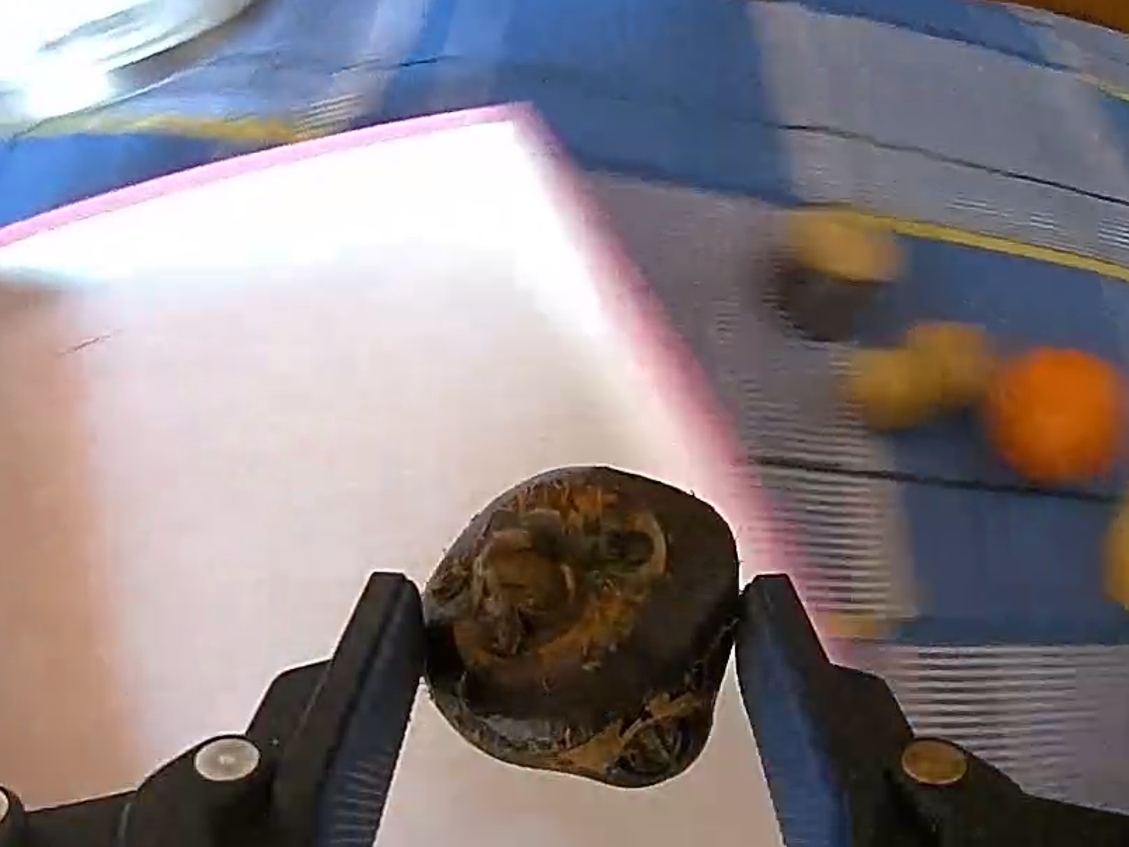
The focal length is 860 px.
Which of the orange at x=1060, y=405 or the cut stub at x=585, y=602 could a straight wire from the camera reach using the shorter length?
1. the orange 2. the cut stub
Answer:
2. the cut stub
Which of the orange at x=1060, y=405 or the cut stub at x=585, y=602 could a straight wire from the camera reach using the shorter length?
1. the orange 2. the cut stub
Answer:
2. the cut stub
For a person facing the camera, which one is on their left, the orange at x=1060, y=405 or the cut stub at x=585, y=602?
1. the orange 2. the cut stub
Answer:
1. the orange
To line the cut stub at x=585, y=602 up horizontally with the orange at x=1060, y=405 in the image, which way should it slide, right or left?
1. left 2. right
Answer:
2. right
